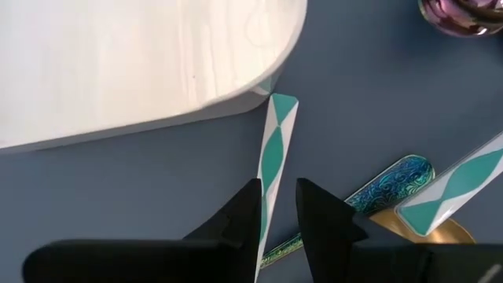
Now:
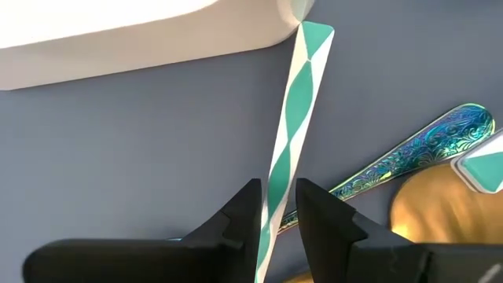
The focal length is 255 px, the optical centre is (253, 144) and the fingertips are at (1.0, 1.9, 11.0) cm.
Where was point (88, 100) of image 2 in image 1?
[100, 157]
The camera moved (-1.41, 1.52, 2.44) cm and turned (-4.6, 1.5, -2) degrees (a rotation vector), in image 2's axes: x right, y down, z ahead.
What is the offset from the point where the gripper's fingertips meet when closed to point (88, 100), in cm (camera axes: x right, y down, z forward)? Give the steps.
Match in image 1: (100, 157)
Lens distortion: small
Corrected for the turn = (100, 157) rotated by (4.6, -1.5, 2) degrees = (91, 131)
Parallax in y = 131 − 100 = 31 px
Pixels from centre = 131 − 144 = -13 px
Depth = (focal length × move down − pixels from centre × move ahead) / parallax = (255 × 1.52 − (-13) × 2.44) / 31 = (387.6 − (-31.72)) / 31 = 419.32 / 31 = 13.5 cm
Right of the camera = (x − centre x) × depth / focal length = (88 − 253) × 13.5 / 255 = -8.7 cm
Down from the camera = (y − centre y) × depth / focal length = (100 − 144) × 13.5 / 255 = -2.3 cm
From the fingertips = (right, down, depth) − fingertips = (-8.7, -2.3, 13.5) − (1.0, 1.9, 11.0) = (-9.7, -4.2, 2.5) cm
Would closing now pinch that exact spot? no
